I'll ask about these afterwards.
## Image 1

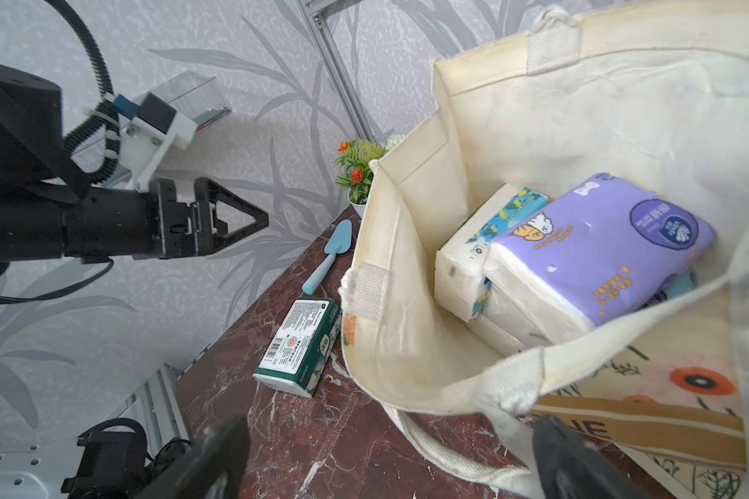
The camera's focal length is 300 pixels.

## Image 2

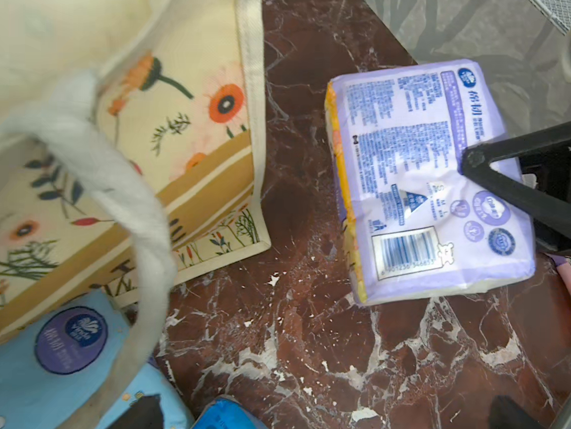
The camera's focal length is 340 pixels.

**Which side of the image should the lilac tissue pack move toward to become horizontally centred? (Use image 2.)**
Left

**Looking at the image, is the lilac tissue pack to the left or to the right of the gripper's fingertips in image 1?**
Right

